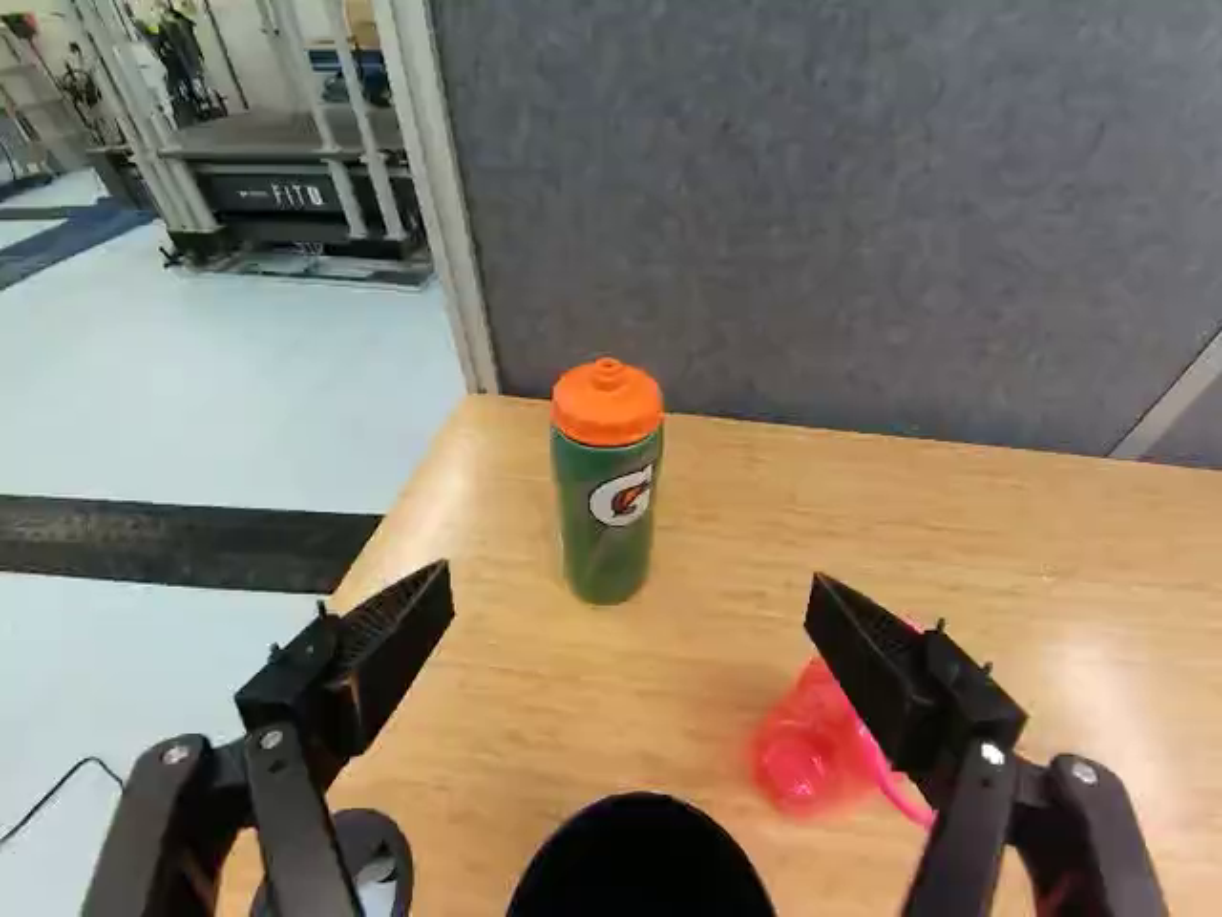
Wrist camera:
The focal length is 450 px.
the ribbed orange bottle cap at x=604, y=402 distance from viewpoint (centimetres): 26.7
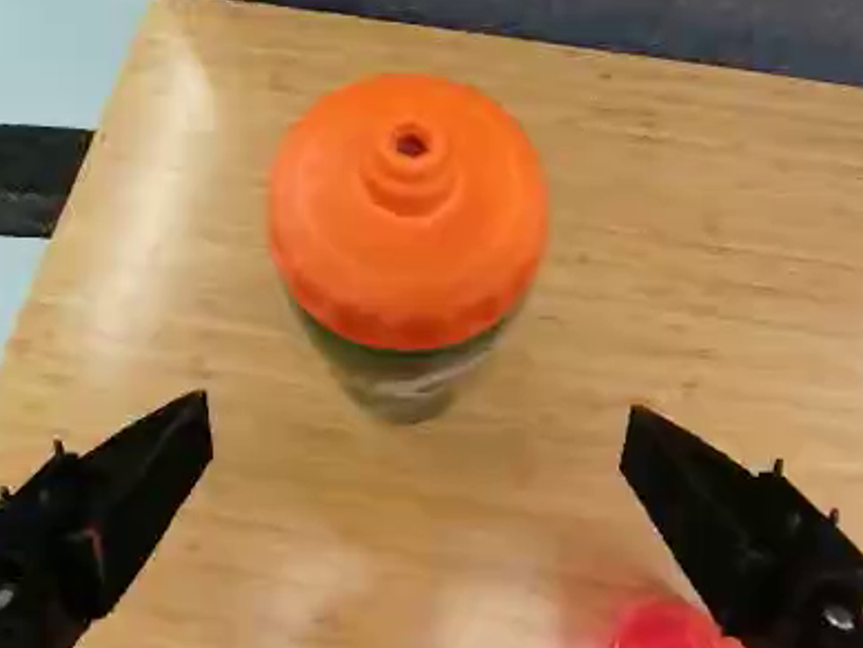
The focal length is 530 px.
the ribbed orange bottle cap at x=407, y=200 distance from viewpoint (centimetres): 11.2
